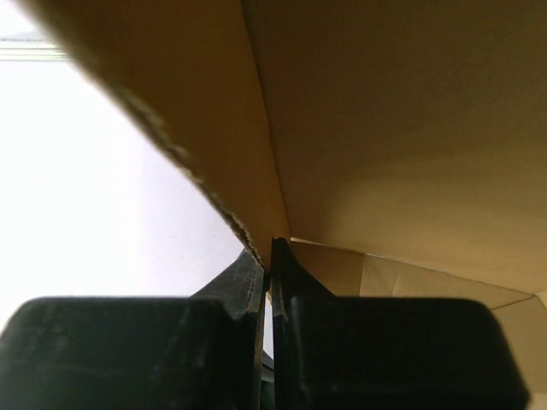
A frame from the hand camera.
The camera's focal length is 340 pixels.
[INFO] nearest to cam (the spot at pixel column 20, row 178|the spot at pixel column 237, row 262): the spot at pixel column 237, row 262
[INFO] the spot at pixel column 37, row 223 camera depth: 667 mm
[INFO] the spot at pixel column 142, row 334 vs the spot at pixel column 28, row 219 nearer camera: the spot at pixel column 142, row 334
[INFO] true distance the spot at pixel column 142, row 334 to the spot at pixel column 37, row 223: 788 mm
[INFO] true distance the spot at pixel column 114, row 215 to the spot at pixel column 20, row 178: 211 mm
[INFO] the spot at pixel column 114, row 215 z-depth: 672 mm
[INFO] dist the spot at pixel column 237, row 262 to the spot at pixel column 34, row 149: 764 mm
